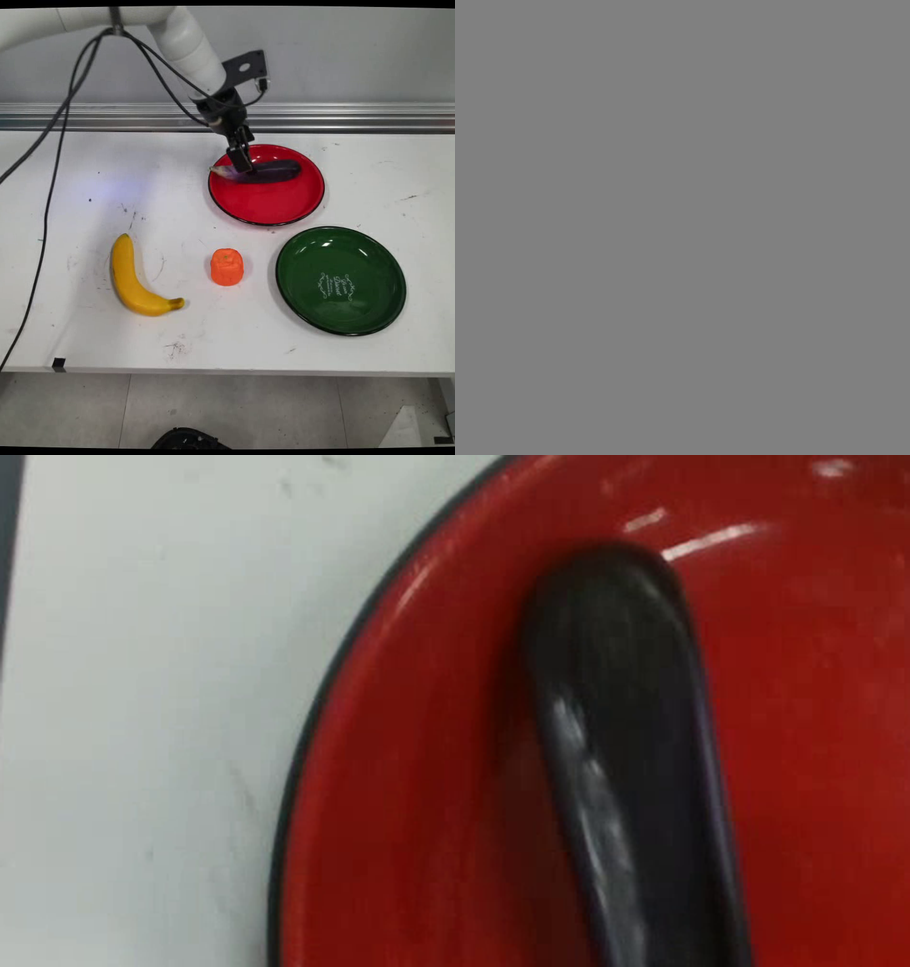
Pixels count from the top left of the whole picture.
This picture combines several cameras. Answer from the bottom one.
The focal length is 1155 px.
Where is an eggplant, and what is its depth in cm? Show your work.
Location: (648, 919)
Edge pixels: (586, 898), (737, 867)
Span in the image = sqrt((737 - 586)**2 + (898 - 867)**2) = 154 px
Physical span ~ 3.3 cm
Depth = focal length * physical span / span in the image = 1155 * 3.3 / 154 = 24.8 cm
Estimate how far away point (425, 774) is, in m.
0.267
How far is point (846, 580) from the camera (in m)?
0.268
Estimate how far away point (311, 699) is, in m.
0.282
